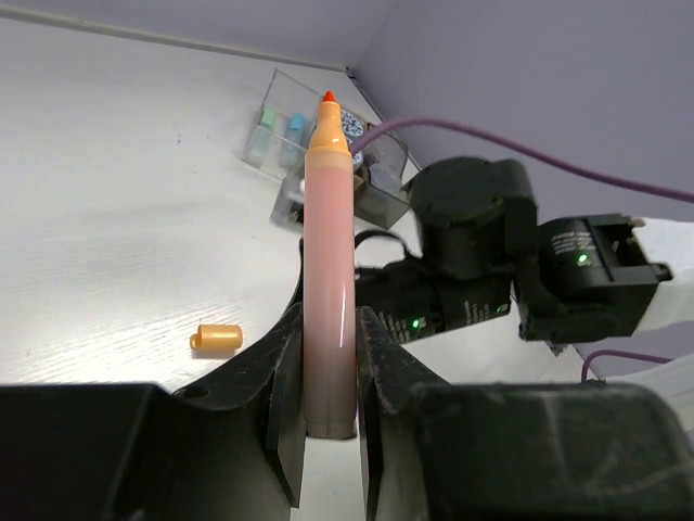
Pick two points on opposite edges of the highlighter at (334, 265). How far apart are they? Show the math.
Real size ≈ 1.3 cm
Edges: (304, 265), (354, 265)
Apparent size = 354 − 304 = 50 px
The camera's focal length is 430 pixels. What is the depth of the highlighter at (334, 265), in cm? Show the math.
Distance = focal length × real size / apparent size = 430 × 1.3 / 50 = 11.2 cm
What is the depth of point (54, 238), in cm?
37.0
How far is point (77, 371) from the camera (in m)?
0.323
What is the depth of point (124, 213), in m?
0.421
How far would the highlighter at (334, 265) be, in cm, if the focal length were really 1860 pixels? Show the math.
Distance = focal length × real size / apparent size = 1860 × 1.3 / 50 = 48.4 cm
